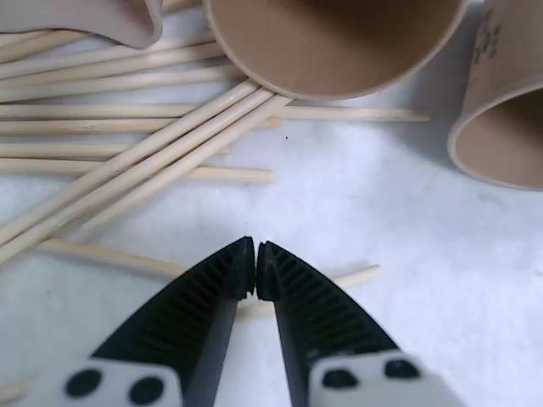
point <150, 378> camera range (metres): 0.071
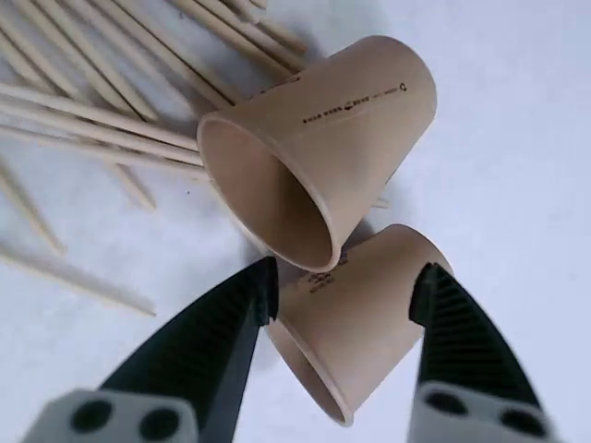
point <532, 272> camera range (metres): 0.304
